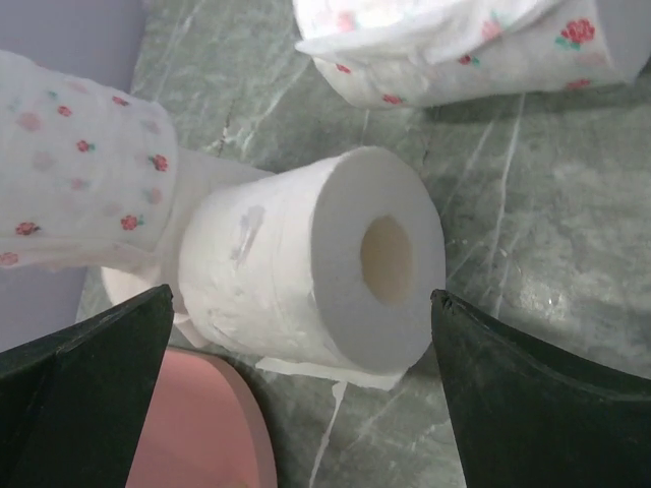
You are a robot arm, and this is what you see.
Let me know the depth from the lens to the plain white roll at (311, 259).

165 mm

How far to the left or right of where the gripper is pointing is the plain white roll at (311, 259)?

4 mm to the right

